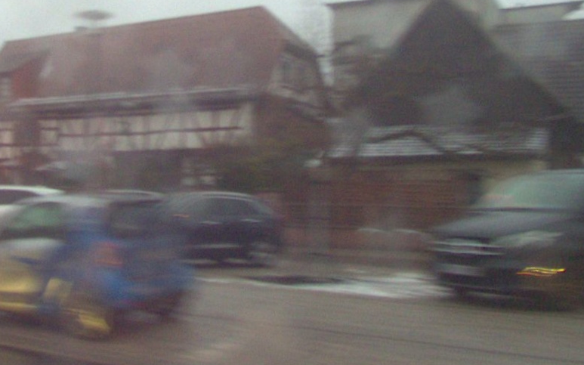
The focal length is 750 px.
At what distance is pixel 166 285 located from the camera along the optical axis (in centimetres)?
828

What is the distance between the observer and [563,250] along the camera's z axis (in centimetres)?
1006

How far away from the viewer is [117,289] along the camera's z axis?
7510mm

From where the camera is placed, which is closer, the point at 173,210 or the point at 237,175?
the point at 173,210

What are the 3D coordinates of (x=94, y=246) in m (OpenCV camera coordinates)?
(-2.05, 0.66, 7.66)

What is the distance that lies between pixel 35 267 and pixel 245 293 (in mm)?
3604

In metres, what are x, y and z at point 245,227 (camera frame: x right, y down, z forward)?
(-0.99, 0.89, 15.43)

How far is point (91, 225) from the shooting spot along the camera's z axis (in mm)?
7762

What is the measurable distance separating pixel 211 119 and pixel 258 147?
6099mm

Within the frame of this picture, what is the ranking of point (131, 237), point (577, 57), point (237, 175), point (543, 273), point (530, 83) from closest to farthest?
point (131, 237) → point (543, 273) → point (237, 175) → point (530, 83) → point (577, 57)

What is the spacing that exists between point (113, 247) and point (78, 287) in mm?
554

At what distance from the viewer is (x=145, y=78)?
1406 inches

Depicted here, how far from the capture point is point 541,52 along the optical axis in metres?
38.7

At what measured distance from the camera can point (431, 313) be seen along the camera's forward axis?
995 cm

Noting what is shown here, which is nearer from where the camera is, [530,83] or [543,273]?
[543,273]

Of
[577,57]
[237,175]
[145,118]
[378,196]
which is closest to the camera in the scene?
[378,196]

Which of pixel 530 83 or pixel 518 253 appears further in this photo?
pixel 530 83

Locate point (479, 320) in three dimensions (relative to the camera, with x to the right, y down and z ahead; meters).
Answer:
(2.27, 1.70, 10.21)

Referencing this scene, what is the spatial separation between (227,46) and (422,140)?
11.6 m

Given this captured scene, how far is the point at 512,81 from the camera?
29280mm

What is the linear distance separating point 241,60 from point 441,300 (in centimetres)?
2513

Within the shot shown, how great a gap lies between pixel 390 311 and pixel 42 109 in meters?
30.4

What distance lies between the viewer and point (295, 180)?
80.0 feet
